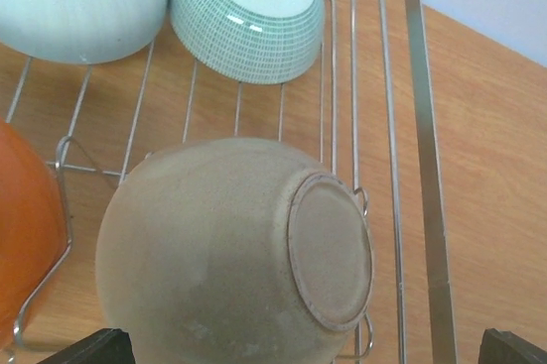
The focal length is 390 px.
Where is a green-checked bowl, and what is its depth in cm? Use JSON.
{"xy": [249, 25], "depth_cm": 24.1}
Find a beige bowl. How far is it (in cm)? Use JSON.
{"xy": [217, 267], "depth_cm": 12.2}
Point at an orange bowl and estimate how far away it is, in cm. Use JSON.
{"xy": [19, 238], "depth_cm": 12.7}
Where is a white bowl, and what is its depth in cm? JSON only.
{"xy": [73, 14], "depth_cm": 20.5}
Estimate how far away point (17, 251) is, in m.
0.126
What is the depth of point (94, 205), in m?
0.232
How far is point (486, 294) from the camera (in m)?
0.318
